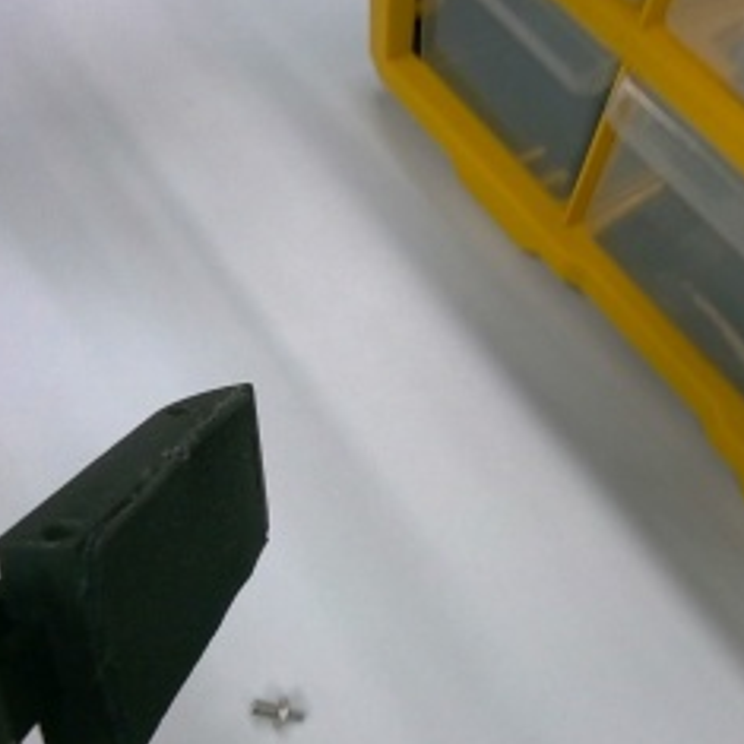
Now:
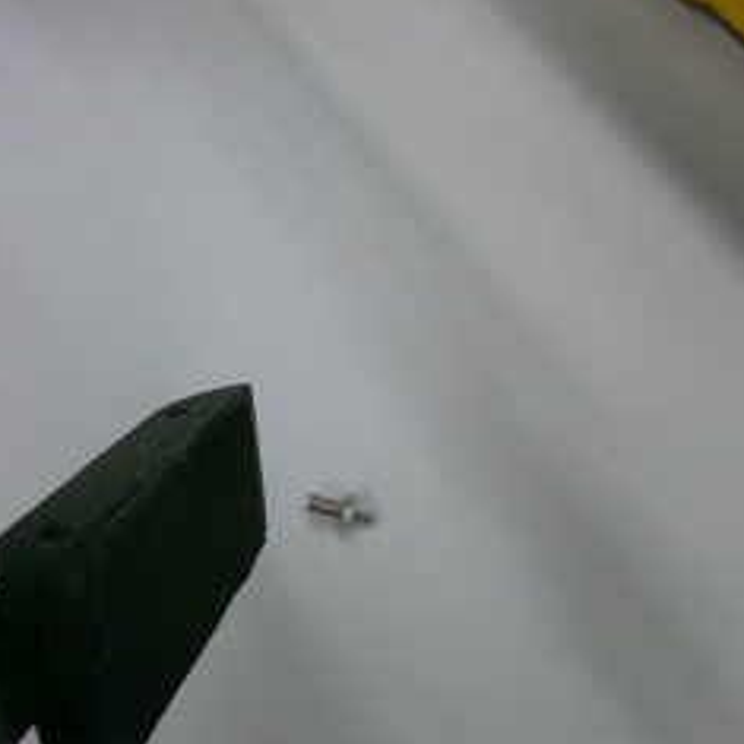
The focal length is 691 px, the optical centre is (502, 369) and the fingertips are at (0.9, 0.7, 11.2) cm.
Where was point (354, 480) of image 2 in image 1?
[290, 683]
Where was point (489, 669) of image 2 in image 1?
out of view
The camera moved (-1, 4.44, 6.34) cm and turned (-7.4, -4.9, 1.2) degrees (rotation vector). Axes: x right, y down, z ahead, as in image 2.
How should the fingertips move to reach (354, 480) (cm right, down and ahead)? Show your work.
Same point in image 1: (290, 683)
Lens distortion: small
Without the rotation = (290, 683) rotated by (7.4, 4.9, -1.2) degrees = (367, 579)
Shift in y = 579 - 480 = 99 px
Pixels from centre = 579 - 369 = 210 px
Depth = (focal length × move down - pixels from centre × move ahead) / shift = (691 × 4.44 - 210 × 6.34) / 99 = (3068.04 - 1331.4) / 99 = 1736.64 / 99 = 17.5 cm
Right of the camera = (x - centre x) × depth / focal length = (354 - 502) × 17.5 / 691 = -3.7 cm
Down from the camera = (y - centre y) × depth / focal length = (480 - 369) × 17.5 / 691 = 2.8 cm
Offset = (right, down, depth) - fingertips = (-3.7, 2.8, 17.5) - (0.9, 0.7, 11.2) = (-4.6, 2.1, 6.3) cm
Would closing now pinch that exact spot? no
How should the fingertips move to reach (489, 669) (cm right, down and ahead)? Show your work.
Same point in image 1: out of view, so can't triangulate
Depth ≈ 15.6 cm
Right of the camera = (x - centre x) × depth / focal length = (489 - 502) × 15.6 / 691 = -0.3 cm
Down from the camera = (y - centre y) × depth / focal length = (669 - 369) × 15.6 / 691 = 6.8 cm
Offset = (right, down, depth) - fingertips = (-0.3, 6.8, 15.6) - (0.9, 0.7, 11.2) = (-1.2, 6.1, 4.4) cm
Would closing now pinch that exact spot? no
